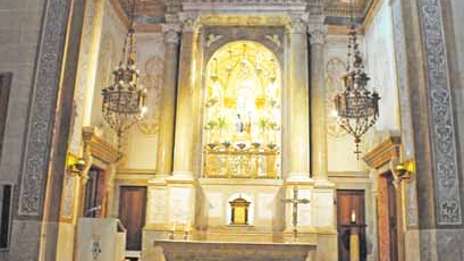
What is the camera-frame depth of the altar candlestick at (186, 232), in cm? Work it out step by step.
Opposite edges: (188, 222), (185, 239)
Real span across the view: about 35.1 cm
Span in the image = sqrt((188 - 185)^2 + (239 - 222)^2) = 17 px
Focal length: about 460 px
Depth = focal length * real span / span in the image = 460 * 35.1 / 17 = 949.8 cm
